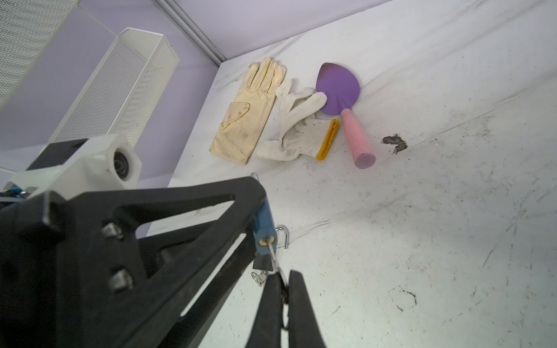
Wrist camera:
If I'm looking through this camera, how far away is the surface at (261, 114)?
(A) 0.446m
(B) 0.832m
(A) 0.446m
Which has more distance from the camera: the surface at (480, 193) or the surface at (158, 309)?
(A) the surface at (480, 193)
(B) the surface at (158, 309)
(A) the surface at (480, 193)
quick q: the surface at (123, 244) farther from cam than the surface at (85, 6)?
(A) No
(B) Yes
(A) No
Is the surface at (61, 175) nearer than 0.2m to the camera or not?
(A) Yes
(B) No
(A) Yes
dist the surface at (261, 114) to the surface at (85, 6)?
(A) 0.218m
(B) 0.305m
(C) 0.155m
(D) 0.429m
(D) 0.429m
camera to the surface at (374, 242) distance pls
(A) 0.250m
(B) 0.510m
(A) 0.250m
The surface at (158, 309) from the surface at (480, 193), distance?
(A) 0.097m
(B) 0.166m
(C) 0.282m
(C) 0.282m
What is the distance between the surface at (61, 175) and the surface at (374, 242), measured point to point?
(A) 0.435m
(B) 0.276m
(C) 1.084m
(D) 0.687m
(B) 0.276m
